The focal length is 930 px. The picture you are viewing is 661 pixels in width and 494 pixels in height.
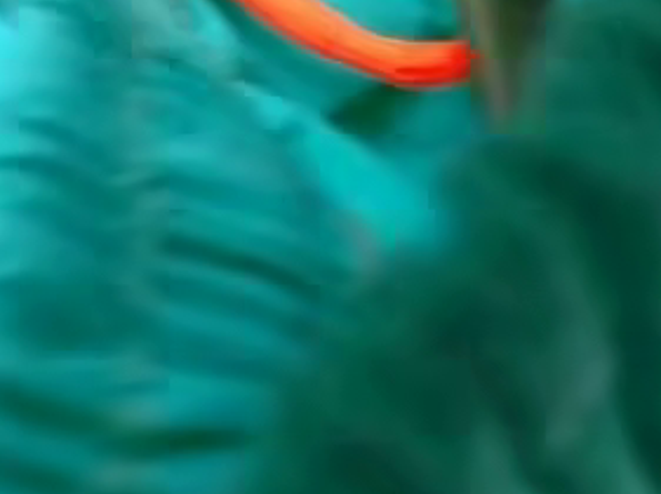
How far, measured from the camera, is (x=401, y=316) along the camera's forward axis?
10.0 cm

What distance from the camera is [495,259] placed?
0.096m

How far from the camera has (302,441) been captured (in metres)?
0.094

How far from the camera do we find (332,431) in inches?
3.70
